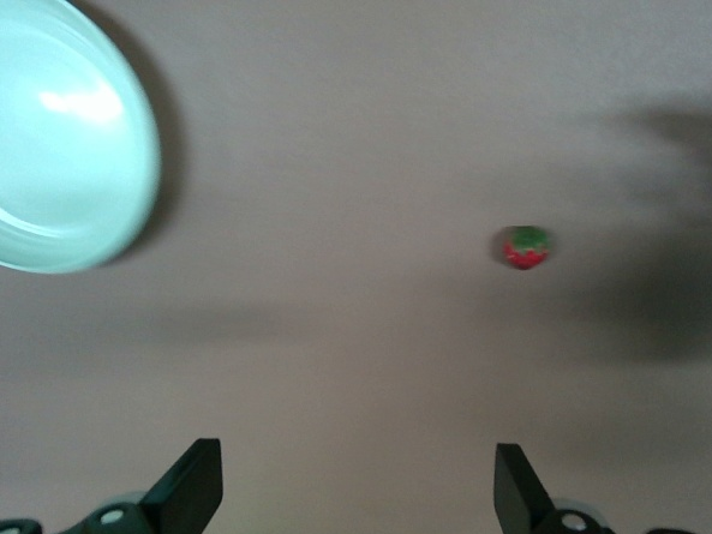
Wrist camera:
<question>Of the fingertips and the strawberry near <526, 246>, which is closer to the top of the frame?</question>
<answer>the strawberry near <526, 246></answer>
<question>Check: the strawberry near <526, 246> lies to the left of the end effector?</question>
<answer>no</answer>
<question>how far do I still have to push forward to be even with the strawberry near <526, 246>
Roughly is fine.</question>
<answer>19 cm</answer>
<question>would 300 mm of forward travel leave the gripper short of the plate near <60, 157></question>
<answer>no</answer>
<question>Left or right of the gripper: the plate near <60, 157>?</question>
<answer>left</answer>
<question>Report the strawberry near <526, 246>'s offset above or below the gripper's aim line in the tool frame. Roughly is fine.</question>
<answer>up by 8 cm</answer>
